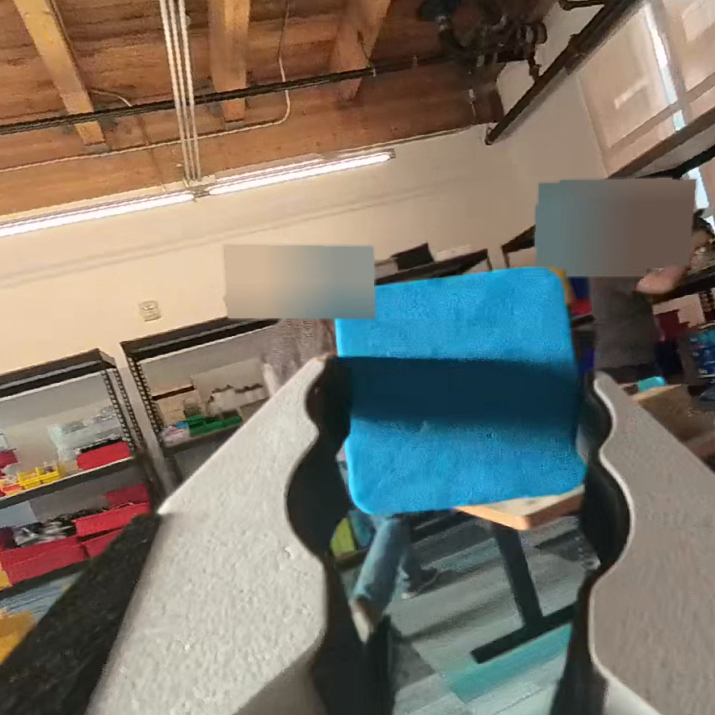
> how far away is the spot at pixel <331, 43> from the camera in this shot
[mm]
Its depth is about 4951mm.
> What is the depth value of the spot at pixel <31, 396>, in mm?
Maybe 4739mm.
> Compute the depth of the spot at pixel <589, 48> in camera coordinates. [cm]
Looks like 415.1cm.
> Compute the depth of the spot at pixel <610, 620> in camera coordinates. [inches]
The spot at pixel <610, 620> sits about 2.7in away.
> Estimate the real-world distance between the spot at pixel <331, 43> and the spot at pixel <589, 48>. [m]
roughly 1.798m
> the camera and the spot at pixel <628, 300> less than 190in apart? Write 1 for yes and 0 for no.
1
